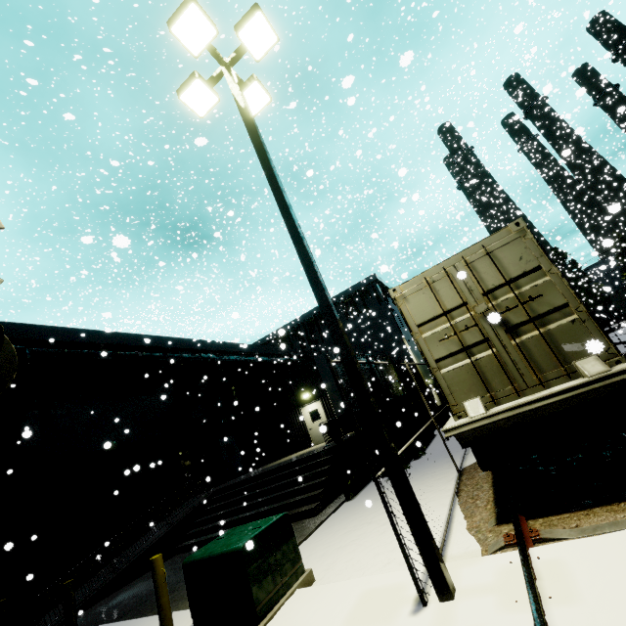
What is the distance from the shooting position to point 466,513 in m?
5.78

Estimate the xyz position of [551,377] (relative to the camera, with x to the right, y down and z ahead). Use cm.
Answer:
(370, 100, 487)

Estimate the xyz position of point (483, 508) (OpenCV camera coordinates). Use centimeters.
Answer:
(304, 347, 557)

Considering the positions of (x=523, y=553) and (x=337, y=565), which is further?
(x=337, y=565)

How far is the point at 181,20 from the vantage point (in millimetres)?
5789

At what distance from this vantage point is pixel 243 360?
23.6 meters

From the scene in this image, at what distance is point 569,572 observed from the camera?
10.3ft

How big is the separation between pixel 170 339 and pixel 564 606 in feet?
66.5

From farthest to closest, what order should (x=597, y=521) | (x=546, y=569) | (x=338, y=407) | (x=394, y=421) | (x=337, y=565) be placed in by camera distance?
(x=338, y=407)
(x=394, y=421)
(x=337, y=565)
(x=597, y=521)
(x=546, y=569)

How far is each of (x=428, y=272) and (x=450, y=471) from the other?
621 centimetres

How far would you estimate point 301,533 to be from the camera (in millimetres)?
8297

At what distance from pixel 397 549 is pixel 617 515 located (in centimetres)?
321

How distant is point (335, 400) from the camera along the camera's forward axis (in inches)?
750

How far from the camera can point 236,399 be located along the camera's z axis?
2272cm

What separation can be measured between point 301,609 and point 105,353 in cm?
592

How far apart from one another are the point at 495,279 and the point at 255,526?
6.04 m

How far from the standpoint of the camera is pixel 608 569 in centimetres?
298

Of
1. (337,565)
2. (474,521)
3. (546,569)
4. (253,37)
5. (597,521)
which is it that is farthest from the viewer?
(253,37)

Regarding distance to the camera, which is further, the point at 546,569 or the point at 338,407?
the point at 338,407

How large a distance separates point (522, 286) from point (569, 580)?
12.8ft

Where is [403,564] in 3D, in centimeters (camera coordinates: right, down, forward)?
(140, 390, 485)

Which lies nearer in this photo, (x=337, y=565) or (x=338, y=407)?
(x=337, y=565)

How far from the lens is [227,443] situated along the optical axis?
20469 millimetres
